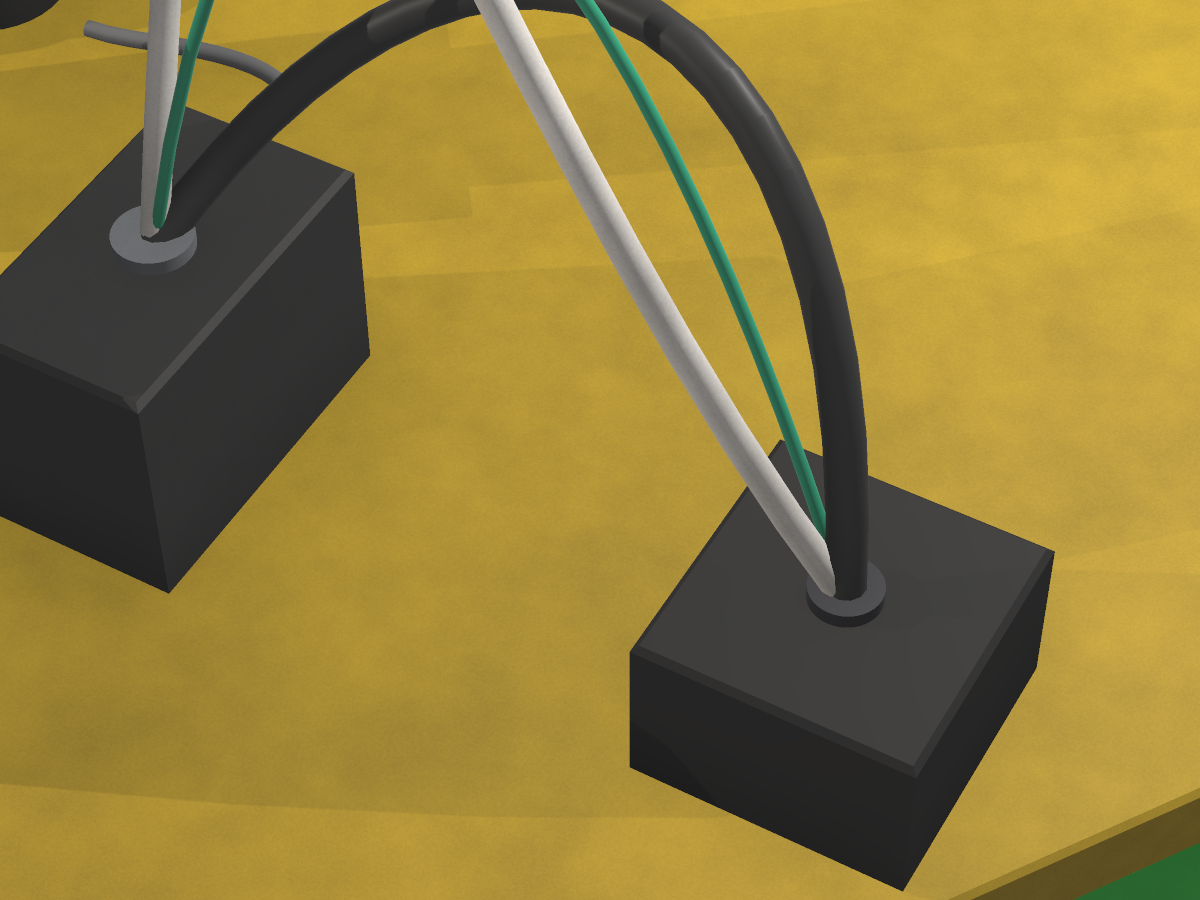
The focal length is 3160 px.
Input: Next: the point at x=254, y=86 or the point at x=1158, y=851, which is closer to the camera?
Output: The point at x=1158, y=851.
Input: distance from the point at x=442, y=486 to the point at x=1158, y=851? Answer in inches.
Output: About 10.0 inches.
Input: distance from camera to the point at x=946, y=762? Answer in inches.
Output: About 35.3 inches.
Input: How far would I have to move to get from the point at x=798, y=527 to the point at x=254, y=86 in a straight line? Answer in inches.
Output: About 14.0 inches.
Input: For my depth test, please say which of the point at x=798, y=527 and the point at x=442, y=486 is the farther object.
Output: The point at x=442, y=486.
